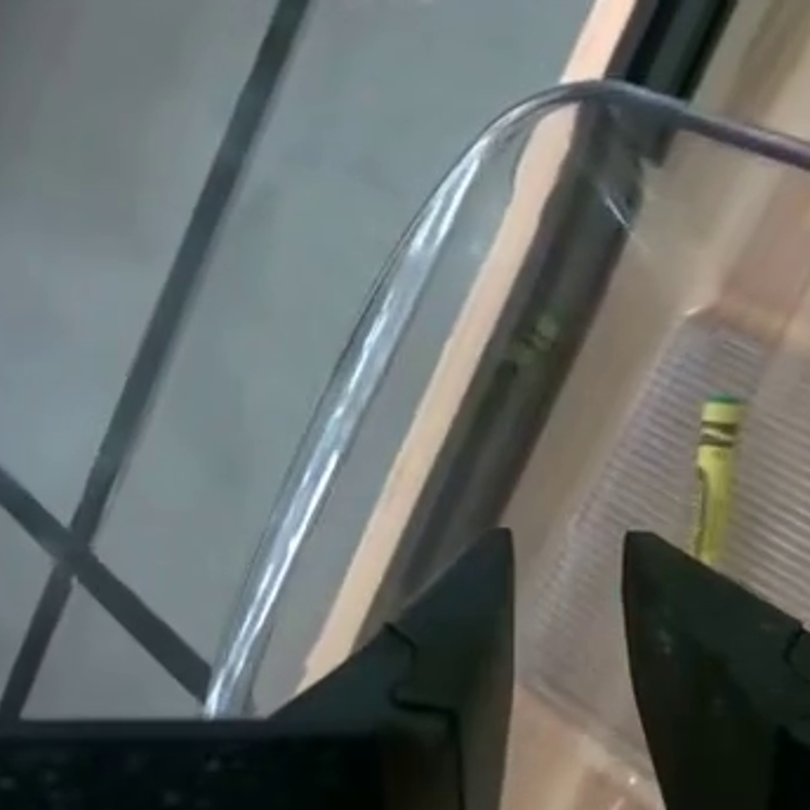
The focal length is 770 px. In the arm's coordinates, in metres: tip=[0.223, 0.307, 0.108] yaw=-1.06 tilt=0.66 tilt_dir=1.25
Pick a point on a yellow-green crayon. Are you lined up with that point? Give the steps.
Yellow-green crayon: at (712, 476)
Where the gripper would land if lowered vertically: (728, 542)
Offset right in the image ≈ -0.004 m
Offset up in the image ≈ 0.018 m
Image right, in the arm's axes = (cos(yaw), sin(yaw)) = (cos(-1.06), sin(-1.06)) = (0.489, -0.872)
Image up, in the arm's axes = (-sin(yaw), cos(yaw)) = (0.872, 0.489)
Move = offset right × image right + offset up × image up = -0.004 × (0.489, -0.872) + 0.018 × (0.872, 0.489) = (0.014, 0.012) m
Goal = tip + move = (0.223, 0.307) + (0.014, 0.012) = (0.237, 0.319) m
Distance to move = √(0.014² + 0.012²) = 0.018 m
Lined up (within 0.02 m)? 0.018 < 0.02, so yes
